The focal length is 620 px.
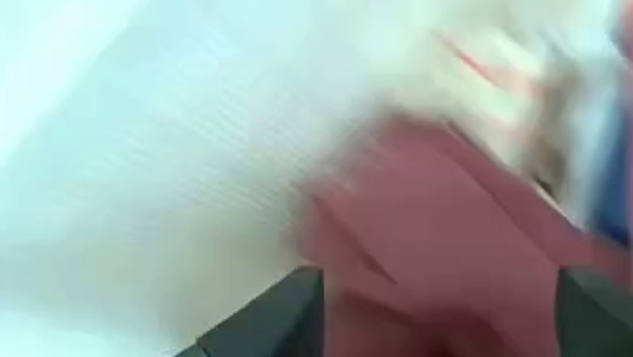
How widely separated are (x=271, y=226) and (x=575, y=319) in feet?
0.653

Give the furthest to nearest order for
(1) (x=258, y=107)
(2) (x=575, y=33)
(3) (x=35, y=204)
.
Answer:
(2) (x=575, y=33), (1) (x=258, y=107), (3) (x=35, y=204)

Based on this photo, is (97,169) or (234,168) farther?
(234,168)

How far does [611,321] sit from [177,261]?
7.80 inches

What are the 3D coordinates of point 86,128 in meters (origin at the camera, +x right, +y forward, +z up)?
(-0.070, 0.198, 0.015)

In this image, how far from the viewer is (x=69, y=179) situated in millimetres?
203

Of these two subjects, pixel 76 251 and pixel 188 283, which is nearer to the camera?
pixel 76 251

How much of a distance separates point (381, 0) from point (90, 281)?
15.5 cm

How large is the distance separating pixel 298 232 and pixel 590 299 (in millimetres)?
217

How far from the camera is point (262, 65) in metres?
0.230

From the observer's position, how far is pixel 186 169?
0.759ft

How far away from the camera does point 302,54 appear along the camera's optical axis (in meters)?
0.239

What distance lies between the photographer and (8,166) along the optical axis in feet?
0.621

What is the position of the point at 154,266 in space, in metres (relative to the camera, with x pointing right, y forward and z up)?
(-0.062, 0.245, -0.034)

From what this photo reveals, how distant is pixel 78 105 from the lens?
19.2 cm

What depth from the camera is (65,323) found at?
0.717 feet

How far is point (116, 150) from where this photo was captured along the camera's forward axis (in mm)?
208
